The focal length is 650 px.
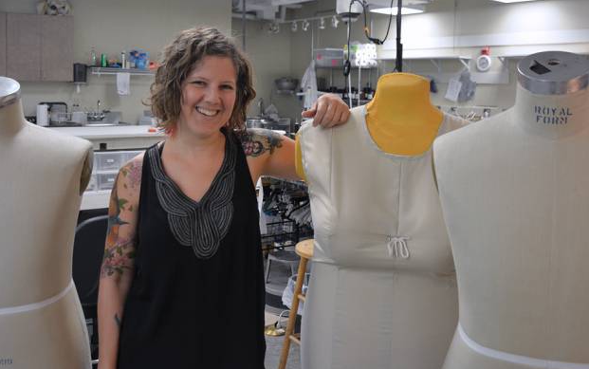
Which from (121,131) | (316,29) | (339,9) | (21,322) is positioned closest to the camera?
(21,322)

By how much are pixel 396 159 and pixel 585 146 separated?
479 millimetres

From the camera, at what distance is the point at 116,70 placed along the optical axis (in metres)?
8.29

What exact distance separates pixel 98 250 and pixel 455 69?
698cm

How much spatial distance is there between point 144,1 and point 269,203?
529 cm

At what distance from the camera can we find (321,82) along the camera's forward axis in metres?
10.6

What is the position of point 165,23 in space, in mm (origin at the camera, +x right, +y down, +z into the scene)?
(-1776, -2222, 8950)

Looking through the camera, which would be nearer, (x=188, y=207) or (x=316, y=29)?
(x=188, y=207)

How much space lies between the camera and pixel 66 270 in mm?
1637

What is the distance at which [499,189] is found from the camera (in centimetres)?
134

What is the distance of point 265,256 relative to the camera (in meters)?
4.90

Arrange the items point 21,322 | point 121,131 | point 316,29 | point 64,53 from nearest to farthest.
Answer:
1. point 21,322
2. point 121,131
3. point 64,53
4. point 316,29

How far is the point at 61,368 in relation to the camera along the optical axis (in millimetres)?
1598

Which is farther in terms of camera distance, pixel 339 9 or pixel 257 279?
pixel 339 9

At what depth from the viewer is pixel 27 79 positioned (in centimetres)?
767

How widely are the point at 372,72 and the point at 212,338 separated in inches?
351

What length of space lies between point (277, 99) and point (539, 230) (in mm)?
10206

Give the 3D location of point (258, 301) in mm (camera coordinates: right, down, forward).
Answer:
(-90, 292, 1631)

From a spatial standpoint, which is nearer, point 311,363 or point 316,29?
point 311,363

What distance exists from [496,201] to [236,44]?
0.79 meters

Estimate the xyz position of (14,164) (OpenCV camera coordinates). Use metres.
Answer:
(-0.66, -0.05, 1.55)

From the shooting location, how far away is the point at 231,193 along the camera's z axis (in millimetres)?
1603

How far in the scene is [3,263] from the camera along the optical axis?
4.99ft
